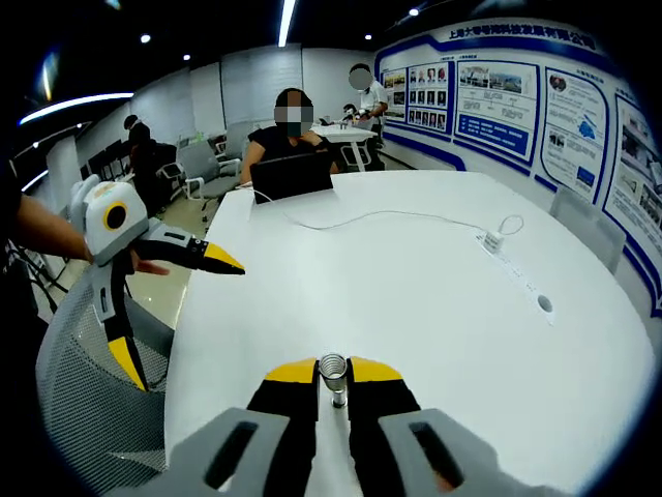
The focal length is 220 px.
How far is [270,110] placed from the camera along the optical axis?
344.8cm

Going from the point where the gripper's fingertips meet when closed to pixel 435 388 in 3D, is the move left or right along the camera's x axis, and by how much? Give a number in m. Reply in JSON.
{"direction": "right", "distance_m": 0.104}

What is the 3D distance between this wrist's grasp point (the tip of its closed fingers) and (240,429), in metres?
0.087

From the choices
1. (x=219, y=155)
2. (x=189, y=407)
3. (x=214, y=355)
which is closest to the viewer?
(x=189, y=407)

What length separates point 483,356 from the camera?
0.662 feet

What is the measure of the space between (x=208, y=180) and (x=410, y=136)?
3.078 meters

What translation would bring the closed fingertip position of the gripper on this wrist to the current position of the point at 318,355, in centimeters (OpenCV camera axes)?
(-2.3, 4.9, 10.2)

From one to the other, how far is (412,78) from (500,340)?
374.9cm

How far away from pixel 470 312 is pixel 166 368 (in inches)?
17.29

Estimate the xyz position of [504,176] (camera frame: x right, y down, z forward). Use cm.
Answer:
(174.3, -82.5, 162.6)

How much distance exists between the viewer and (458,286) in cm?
29.9

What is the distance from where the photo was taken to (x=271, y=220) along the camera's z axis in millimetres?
482

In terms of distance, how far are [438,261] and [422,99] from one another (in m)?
3.290

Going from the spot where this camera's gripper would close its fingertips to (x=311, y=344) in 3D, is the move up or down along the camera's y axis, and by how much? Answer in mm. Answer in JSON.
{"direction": "down", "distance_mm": 40}

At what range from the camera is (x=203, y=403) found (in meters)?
0.168

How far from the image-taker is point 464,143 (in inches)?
79.20

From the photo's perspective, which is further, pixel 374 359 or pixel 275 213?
pixel 275 213

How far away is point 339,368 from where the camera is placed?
120 mm

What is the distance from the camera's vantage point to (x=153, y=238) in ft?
0.552

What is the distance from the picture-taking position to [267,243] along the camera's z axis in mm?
405

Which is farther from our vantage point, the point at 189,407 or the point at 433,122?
the point at 433,122

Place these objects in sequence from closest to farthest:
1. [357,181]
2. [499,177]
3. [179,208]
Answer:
[357,181]
[499,177]
[179,208]

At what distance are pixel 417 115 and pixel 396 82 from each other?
34.60 inches

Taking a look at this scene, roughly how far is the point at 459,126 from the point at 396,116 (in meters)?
1.609

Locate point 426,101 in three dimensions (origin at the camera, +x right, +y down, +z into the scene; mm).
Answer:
(1320, -2222, 2345)

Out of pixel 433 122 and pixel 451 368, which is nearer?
pixel 451 368

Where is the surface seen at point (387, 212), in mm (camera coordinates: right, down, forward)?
(122, -102, 487)
